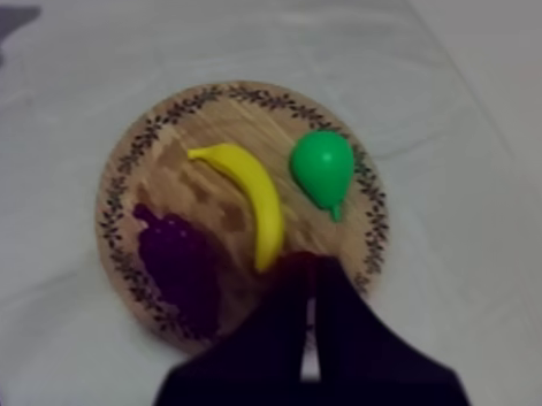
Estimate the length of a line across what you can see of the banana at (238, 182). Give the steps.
Physical span ≈ 12.5 cm
Edges: (216, 145), (279, 250)
Span in the image = √((279 − 216)² + (250 − 145)²) = 122 px
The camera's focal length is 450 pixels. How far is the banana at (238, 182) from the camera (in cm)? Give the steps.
Depth = focal length × physical span / span in the image = 450 × 12.5 / 122 = 46.1 cm
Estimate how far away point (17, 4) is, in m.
0.462
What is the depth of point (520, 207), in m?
0.545
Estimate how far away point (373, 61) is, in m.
0.562
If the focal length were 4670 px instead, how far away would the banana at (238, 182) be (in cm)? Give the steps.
Depth = focal length × physical span / span in the image = 4670 × 12.5 / 122 = 478.5 cm
